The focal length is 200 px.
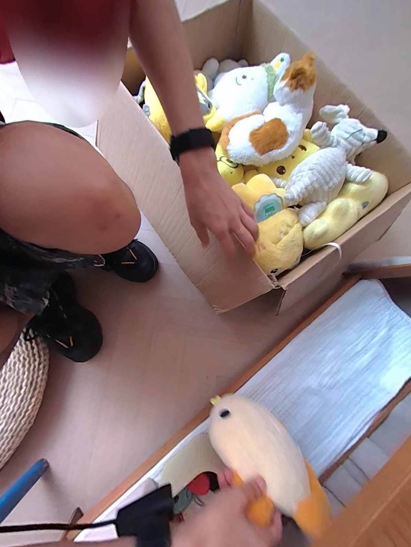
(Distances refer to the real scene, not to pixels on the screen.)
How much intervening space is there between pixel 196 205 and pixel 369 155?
1.395 ft

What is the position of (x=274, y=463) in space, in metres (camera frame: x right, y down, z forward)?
(0.108, 0.297, 0.314)

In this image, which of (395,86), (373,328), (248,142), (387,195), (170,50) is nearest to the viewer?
(170,50)

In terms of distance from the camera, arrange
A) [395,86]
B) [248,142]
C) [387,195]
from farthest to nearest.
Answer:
[395,86] > [387,195] > [248,142]

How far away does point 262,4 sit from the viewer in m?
0.478

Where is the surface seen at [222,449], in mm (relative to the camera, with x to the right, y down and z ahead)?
(26, 279, 319)

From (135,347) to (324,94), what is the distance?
0.836 meters

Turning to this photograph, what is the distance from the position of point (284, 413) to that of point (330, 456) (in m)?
0.140

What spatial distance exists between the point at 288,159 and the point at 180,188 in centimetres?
25.0

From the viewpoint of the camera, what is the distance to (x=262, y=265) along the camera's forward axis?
15.51 inches

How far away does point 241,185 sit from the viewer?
0.400 m

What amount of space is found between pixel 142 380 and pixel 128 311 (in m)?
0.201

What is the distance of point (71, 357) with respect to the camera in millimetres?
527

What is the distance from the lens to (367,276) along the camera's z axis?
1.841 feet

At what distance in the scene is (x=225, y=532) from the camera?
0.224 m

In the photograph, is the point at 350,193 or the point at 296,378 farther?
the point at 296,378

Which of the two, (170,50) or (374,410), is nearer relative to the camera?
(170,50)

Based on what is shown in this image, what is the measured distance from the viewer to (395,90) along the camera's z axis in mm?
671

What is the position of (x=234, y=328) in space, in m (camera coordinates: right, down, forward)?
(0.086, 0.163, 0.596)

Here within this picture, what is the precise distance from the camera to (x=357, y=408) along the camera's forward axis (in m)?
0.519

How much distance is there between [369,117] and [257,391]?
0.698 meters

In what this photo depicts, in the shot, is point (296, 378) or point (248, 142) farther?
point (296, 378)

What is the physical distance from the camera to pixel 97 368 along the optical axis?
0.571 meters
